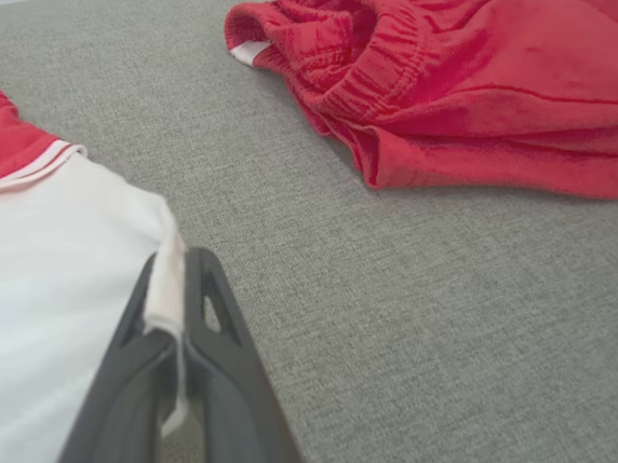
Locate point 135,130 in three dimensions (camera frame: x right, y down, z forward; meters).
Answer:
(-0.069, -0.041, 0.206)

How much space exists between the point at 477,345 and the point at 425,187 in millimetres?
63

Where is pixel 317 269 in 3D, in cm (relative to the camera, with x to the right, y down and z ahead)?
(0.2, 1.1, 16.5)

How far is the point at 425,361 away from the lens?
149 mm

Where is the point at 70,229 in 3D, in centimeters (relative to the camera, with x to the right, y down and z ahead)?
(-7.0, -0.1, 14.7)

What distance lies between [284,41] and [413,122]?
58 mm

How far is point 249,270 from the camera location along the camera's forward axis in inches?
6.34

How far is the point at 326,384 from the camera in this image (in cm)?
13.9

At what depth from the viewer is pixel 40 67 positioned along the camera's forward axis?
0.242 metres

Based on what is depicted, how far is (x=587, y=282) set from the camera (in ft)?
0.580

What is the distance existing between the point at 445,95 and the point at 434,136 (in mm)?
14

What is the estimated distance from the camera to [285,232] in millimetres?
174

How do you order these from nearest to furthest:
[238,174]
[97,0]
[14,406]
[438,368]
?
[14,406] → [438,368] → [238,174] → [97,0]

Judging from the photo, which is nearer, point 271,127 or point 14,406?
point 14,406

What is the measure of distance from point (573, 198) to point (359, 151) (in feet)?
0.243

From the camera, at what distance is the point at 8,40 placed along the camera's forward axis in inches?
10.47

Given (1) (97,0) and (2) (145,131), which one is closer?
(2) (145,131)

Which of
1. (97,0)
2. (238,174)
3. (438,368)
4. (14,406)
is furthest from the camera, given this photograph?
(97,0)

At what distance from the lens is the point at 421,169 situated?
0.598ft

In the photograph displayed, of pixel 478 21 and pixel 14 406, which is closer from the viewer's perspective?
pixel 14 406

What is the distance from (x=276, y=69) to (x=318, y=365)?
0.463ft

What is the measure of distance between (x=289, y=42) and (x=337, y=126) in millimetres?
37

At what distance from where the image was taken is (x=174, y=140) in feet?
0.666
